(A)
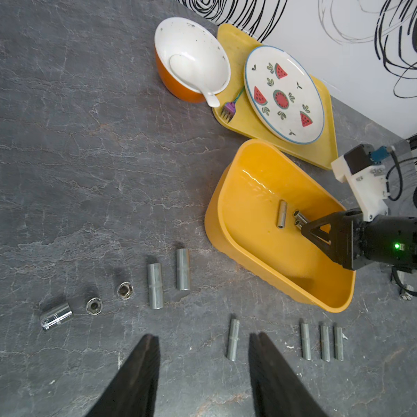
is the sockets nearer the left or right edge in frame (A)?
right
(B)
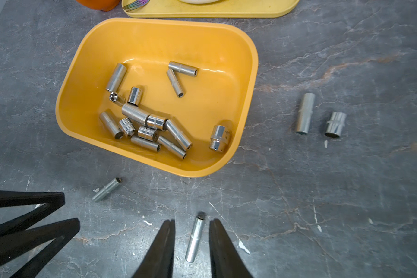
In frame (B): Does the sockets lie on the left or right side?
left
